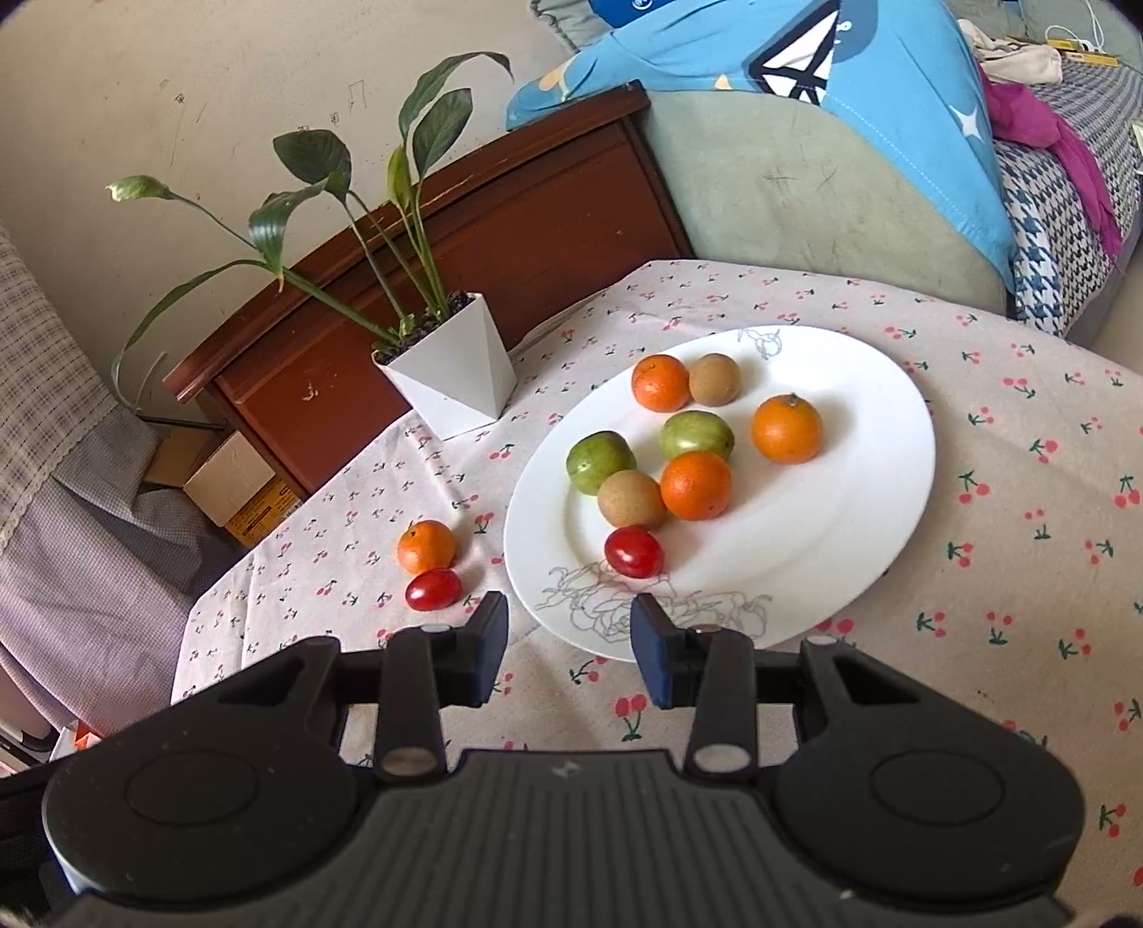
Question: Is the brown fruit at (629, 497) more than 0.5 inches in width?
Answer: Yes.

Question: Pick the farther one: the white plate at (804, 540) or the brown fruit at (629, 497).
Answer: The brown fruit.

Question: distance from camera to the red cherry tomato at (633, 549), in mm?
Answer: 207 millimeters.

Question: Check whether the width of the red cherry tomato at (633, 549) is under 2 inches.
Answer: Yes.

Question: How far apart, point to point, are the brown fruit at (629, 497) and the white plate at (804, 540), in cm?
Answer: 7 centimeters.

